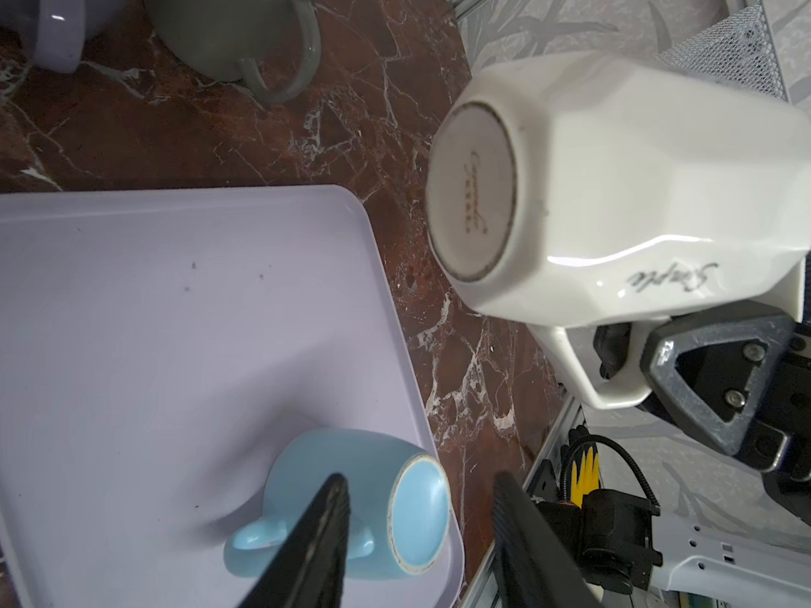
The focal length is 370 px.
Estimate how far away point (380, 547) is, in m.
0.194
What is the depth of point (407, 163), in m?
0.458
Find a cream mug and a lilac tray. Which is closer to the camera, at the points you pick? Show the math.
Cream mug: pixel (627, 184), depth ≈ 8.2 cm
Lilac tray: pixel (152, 329), depth ≈ 21.8 cm
Compare the depths: 8.2 < 21.8
Closer: cream mug
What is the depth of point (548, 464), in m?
0.575
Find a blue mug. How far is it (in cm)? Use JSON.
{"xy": [399, 484], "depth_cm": 20.6}
